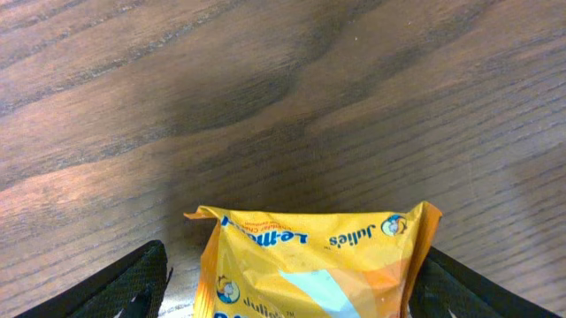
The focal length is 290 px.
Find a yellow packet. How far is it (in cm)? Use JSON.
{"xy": [294, 265], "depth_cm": 7.9}
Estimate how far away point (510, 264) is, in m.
0.10
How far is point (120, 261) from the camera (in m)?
0.08
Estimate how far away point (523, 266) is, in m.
0.10
